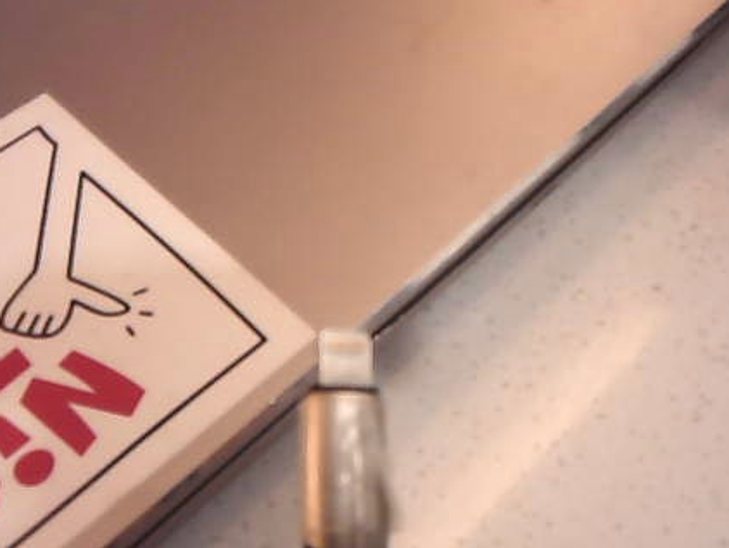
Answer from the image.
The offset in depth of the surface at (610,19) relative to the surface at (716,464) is 44 millimetres.
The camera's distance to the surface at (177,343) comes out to 150 millimetres.
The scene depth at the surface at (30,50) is 199 millimetres.
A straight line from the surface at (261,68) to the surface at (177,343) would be 75 millimetres long.
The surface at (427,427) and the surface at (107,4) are 133 millimetres apart.
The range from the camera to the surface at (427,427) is 160 millimetres.
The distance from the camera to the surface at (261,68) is 192 millimetres.
